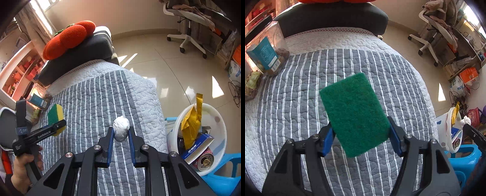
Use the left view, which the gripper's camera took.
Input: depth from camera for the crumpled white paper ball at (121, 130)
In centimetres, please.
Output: It's about 12.3 centimetres away.
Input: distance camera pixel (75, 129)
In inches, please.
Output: Depth: 11.1 inches.
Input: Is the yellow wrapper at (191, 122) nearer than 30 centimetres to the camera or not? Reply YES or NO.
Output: YES
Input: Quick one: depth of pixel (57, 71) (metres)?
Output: 0.443 metres or so.
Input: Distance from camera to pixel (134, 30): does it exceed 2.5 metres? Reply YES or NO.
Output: NO
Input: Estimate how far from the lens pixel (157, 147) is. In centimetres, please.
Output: It's roughly 19.8 centimetres from the lens.
